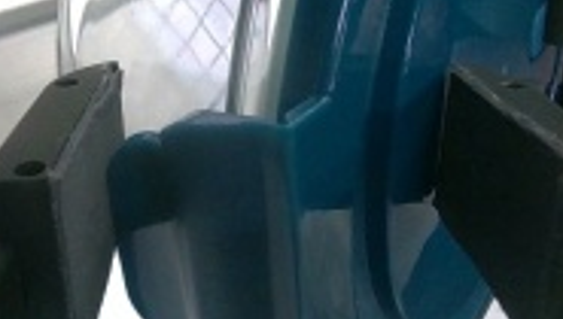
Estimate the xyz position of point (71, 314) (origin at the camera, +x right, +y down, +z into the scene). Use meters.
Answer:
(-0.026, 0.019, 0.081)

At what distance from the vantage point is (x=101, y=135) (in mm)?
95

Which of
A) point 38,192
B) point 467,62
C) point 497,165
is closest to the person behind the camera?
point 38,192

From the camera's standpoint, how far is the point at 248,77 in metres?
0.09

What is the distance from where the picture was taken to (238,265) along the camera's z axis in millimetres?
91

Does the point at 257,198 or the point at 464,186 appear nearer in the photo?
the point at 257,198

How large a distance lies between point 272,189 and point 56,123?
0.03 metres

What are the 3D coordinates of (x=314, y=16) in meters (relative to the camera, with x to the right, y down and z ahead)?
(0.004, -0.019, 0.088)

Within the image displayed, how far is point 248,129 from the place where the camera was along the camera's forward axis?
3.30 inches

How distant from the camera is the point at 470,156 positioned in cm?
10.5

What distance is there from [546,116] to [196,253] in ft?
0.17

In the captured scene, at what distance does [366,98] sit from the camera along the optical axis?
96 mm

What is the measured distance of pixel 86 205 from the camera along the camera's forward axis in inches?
3.42

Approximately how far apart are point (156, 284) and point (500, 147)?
57mm

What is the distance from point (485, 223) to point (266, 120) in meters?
0.04

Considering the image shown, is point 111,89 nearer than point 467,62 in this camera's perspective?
Yes

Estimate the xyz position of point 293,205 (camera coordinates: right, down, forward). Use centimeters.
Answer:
(0.1, 0.6, 8.7)

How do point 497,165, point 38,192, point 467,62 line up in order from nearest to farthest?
point 38,192 → point 497,165 → point 467,62

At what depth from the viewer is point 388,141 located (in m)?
0.10

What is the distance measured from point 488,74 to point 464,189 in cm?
1.9

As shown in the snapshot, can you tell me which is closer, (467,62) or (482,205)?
(482,205)

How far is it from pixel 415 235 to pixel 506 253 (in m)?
0.03

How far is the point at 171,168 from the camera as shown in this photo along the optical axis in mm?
90
